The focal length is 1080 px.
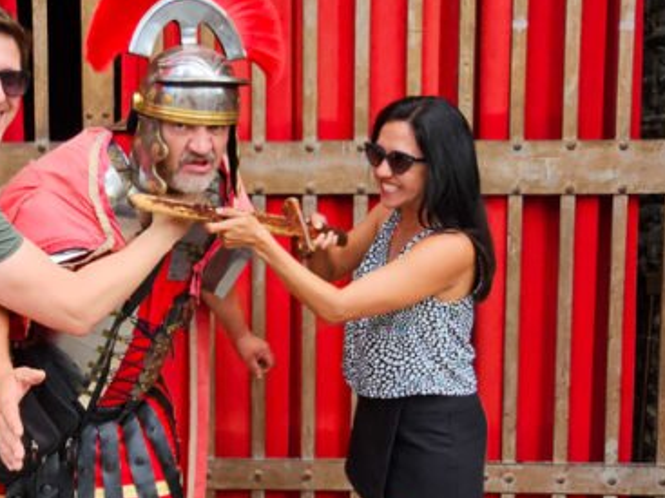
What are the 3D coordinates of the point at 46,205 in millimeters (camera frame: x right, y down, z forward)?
(-618, -95, 2267)

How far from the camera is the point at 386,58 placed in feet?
10.9

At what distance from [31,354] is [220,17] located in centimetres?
87

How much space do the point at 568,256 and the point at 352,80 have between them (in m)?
0.82

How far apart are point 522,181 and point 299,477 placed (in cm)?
110

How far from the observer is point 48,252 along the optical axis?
222 cm

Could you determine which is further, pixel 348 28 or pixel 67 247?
pixel 348 28

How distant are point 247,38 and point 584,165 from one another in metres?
1.25

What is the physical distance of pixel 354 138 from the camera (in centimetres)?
326

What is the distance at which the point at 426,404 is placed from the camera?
8.31 ft

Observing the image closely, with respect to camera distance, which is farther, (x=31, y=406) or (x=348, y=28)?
(x=348, y=28)

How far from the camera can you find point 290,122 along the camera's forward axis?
330 cm

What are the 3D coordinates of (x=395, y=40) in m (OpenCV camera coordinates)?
(0.18, -0.62, 3.33)

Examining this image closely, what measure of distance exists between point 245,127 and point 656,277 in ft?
5.60

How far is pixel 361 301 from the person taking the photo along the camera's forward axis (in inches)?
93.0

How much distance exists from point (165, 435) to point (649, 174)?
1.64 metres

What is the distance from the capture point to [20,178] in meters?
2.34

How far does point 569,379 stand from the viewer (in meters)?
3.40

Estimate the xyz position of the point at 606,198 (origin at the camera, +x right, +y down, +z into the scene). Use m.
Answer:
(0.82, -0.15, 3.46)

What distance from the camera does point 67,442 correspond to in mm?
2426

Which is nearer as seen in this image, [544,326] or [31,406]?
[31,406]
